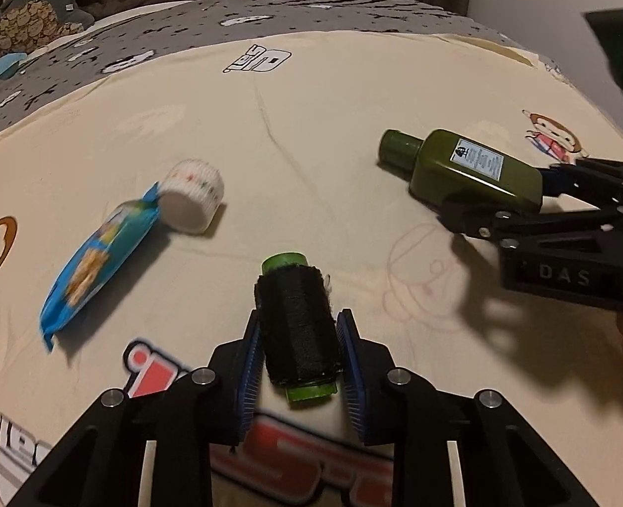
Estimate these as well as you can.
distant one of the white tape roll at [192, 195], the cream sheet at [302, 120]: the cream sheet
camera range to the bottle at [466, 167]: 15.1 cm
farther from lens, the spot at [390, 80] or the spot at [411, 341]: the spot at [390, 80]
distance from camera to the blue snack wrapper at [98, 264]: 11.2 cm
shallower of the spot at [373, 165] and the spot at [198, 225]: the spot at [198, 225]
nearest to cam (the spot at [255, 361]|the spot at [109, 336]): the spot at [255, 361]
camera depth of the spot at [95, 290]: 11.4 cm
